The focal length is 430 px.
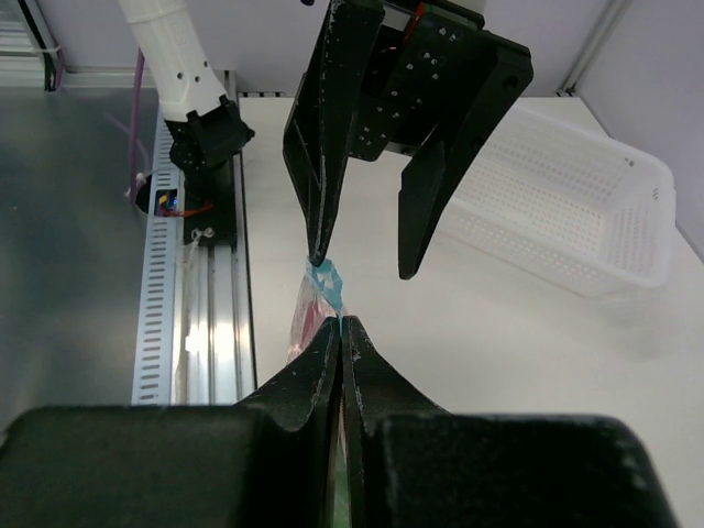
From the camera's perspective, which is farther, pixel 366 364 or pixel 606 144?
pixel 606 144

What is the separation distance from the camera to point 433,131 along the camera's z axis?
239mm

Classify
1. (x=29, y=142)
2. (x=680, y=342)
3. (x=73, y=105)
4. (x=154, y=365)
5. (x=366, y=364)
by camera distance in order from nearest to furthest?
(x=366, y=364), (x=154, y=365), (x=680, y=342), (x=29, y=142), (x=73, y=105)

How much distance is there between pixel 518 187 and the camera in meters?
0.715

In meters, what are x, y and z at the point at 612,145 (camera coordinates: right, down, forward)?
(0.397, -0.186, 0.651)

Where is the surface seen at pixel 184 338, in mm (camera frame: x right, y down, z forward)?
(-195, 82, 499)

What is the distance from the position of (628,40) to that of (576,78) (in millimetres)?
134

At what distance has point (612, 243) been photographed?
25.72 inches

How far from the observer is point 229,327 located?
513mm

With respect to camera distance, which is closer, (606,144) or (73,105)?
(606,144)

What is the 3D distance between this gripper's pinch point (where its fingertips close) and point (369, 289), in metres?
0.423

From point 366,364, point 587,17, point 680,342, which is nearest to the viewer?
point 366,364

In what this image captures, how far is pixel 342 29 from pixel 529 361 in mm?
484

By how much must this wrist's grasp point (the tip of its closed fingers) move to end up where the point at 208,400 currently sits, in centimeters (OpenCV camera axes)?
(-15.1, 12.3, 31.3)

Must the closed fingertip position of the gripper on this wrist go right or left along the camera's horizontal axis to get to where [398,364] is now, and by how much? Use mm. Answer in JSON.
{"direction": "right", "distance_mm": 60}

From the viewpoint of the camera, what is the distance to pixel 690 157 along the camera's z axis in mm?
705

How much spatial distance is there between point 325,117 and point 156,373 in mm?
391

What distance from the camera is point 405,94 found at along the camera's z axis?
8.66 inches

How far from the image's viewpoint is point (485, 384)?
0.517 m

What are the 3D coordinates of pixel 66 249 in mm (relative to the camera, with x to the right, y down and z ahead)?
(-366, -24, 547)

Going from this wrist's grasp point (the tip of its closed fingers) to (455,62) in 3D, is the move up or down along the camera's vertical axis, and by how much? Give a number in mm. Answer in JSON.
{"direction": "up", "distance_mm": 118}

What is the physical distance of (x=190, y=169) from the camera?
21.30 inches

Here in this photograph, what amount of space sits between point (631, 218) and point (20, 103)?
97.6 cm

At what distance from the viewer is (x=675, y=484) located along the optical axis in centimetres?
47.9

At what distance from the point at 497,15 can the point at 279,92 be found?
0.436 m

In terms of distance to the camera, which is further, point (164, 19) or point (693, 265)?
point (693, 265)

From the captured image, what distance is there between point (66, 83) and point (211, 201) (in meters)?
0.387
